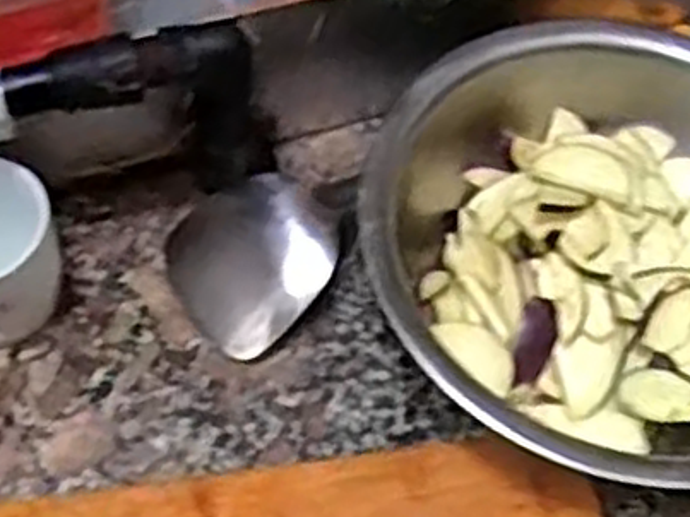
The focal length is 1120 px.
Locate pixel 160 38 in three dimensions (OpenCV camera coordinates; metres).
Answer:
(-0.092, -0.109, 0.557)

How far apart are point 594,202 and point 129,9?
270 mm

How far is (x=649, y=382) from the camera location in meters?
0.585

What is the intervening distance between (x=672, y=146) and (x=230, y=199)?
10.33 inches

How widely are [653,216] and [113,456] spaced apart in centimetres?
32.0

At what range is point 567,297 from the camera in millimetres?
580

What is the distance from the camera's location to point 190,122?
63.1 centimetres

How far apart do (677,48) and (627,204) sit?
0.096 metres

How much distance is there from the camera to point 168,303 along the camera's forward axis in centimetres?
62.8

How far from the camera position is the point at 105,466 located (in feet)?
1.906

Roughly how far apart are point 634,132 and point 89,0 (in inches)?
12.56

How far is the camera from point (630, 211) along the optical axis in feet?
2.027

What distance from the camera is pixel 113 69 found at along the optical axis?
0.544 m

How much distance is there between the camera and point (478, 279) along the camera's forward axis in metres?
0.589

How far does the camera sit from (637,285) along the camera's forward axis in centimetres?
58.8

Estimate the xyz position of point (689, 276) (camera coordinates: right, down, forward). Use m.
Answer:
(0.182, 0.009, 0.591)

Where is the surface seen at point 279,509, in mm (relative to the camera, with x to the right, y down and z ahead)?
(-32, 123, 552)

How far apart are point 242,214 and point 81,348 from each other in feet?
0.376
